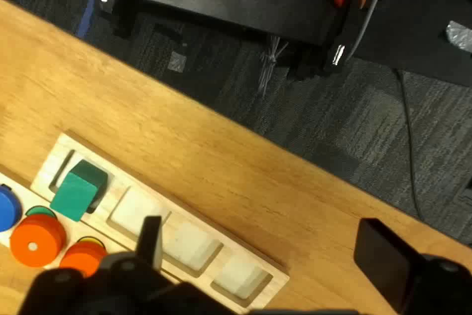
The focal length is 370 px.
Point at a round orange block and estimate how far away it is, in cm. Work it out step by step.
Location: (39, 236)
Opposite edges: (24, 263), (51, 216)
Size in pixels = sqrt((51 - 24)^2 + (263 - 216)^2) = 54 px
True size ≈ 4.1 cm
Distance = focal length * true size / size in pixels = 370 * 4.1 / 54 = 28.1 cm
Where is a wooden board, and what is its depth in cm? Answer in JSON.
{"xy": [211, 259], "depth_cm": 30.1}
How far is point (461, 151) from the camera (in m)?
1.141
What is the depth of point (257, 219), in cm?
30.3
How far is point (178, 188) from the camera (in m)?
0.296
